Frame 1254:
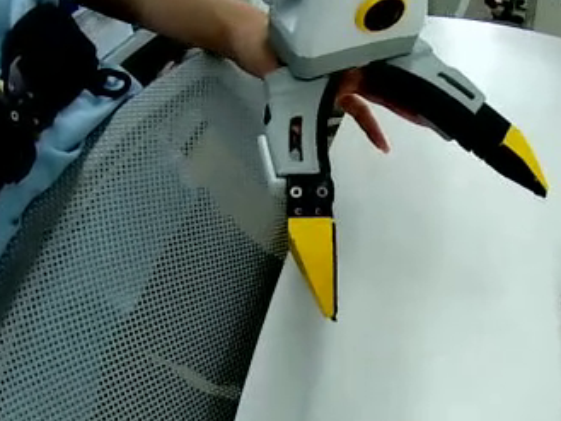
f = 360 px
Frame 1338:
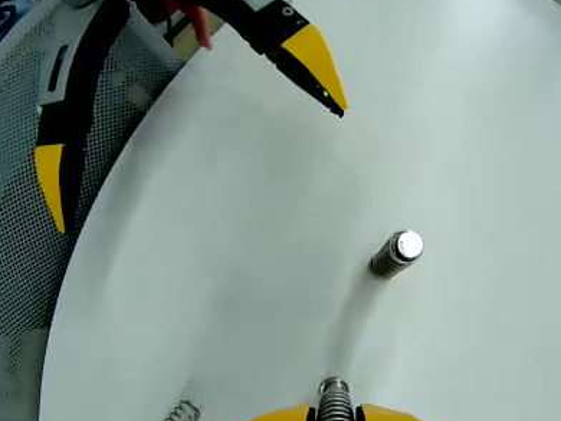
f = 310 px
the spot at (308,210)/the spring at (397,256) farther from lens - the spot at (308,210)
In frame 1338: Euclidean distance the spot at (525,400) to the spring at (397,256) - 154mm
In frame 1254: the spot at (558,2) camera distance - 1758mm
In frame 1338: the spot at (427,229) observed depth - 175mm
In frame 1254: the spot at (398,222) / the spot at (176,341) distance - 191mm
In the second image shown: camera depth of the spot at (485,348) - 143mm
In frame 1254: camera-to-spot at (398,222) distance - 276mm
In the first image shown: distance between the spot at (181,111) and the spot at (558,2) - 2923mm
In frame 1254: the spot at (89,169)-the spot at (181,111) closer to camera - the spot at (89,169)
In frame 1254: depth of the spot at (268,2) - 159mm
